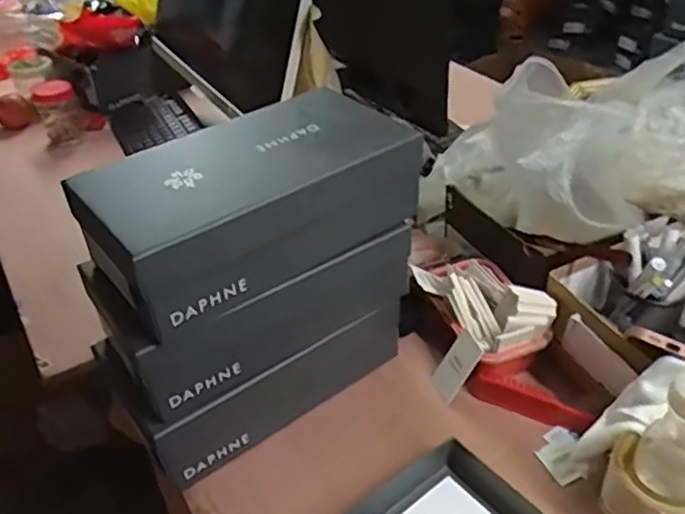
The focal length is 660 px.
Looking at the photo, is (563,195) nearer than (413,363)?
Yes

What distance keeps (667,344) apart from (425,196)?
49.1 cm

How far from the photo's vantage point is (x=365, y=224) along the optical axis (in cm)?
64.1

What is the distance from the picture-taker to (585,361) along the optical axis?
0.896 metres

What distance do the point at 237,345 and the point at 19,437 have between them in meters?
1.191

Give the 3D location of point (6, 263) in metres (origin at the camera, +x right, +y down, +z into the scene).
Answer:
(-0.647, 0.012, 1.271)

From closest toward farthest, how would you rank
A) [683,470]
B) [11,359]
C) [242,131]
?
[683,470] < [242,131] < [11,359]

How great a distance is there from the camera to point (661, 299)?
68.8cm

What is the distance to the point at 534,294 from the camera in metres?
0.713

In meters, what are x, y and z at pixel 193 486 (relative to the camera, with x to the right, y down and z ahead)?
(-0.150, 0.230, 0.663)

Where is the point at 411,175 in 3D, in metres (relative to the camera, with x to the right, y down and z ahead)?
(0.068, -0.080, 0.649)

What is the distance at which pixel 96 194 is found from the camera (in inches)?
22.05

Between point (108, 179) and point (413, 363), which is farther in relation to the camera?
point (413, 363)

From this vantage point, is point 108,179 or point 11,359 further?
point 11,359

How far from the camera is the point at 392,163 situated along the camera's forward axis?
0.623 metres

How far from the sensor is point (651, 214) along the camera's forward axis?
79.7 centimetres

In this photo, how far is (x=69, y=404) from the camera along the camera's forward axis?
1.376m

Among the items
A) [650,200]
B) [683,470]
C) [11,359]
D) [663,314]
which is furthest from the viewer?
[11,359]

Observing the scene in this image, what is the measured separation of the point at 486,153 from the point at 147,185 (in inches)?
20.20

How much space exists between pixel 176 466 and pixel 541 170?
0.483 metres

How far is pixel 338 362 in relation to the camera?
722 millimetres

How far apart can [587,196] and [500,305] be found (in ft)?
0.552

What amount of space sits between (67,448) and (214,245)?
3.501ft
